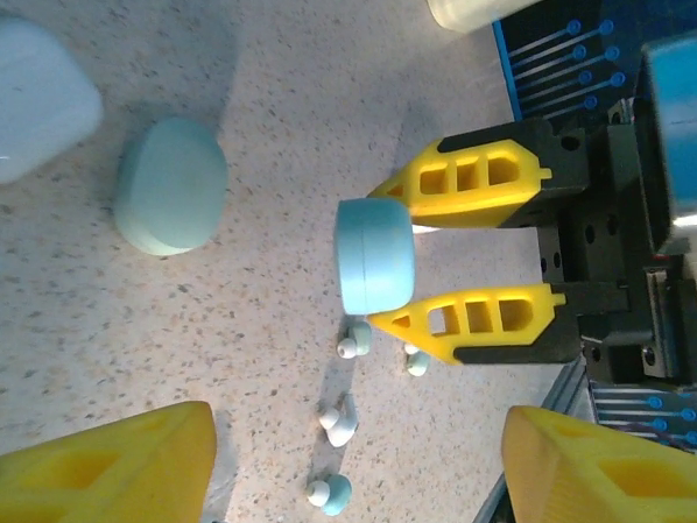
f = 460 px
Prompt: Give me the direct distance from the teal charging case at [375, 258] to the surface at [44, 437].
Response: 13 cm.

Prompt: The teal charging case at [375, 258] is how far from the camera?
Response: 14 cm.

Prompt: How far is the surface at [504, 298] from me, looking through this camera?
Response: 15 cm.

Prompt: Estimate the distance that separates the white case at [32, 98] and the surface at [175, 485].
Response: 15 cm.

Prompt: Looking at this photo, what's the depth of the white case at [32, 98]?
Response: 15 cm.

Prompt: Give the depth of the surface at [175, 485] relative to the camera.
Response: 8 cm.

